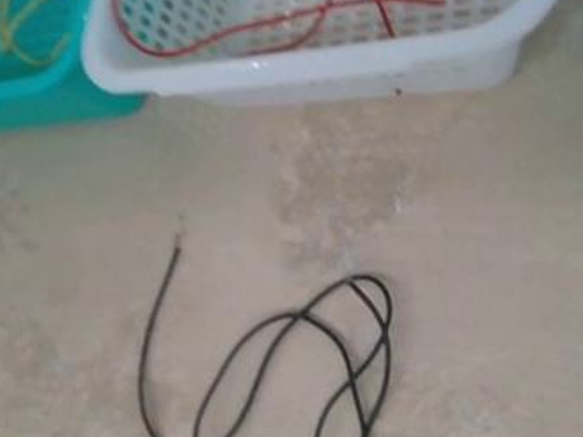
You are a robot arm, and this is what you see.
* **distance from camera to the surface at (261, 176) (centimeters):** 45.6
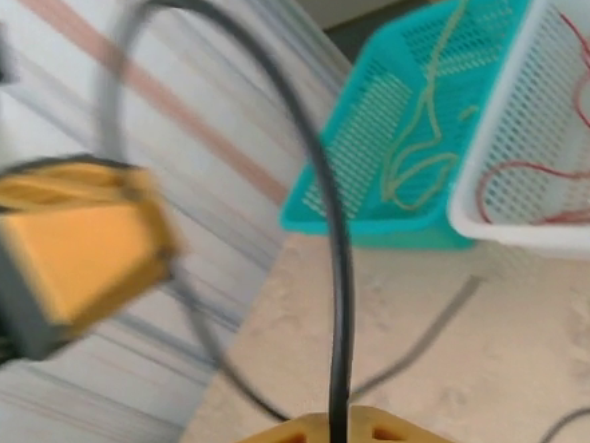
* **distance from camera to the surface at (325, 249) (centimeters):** 75.0
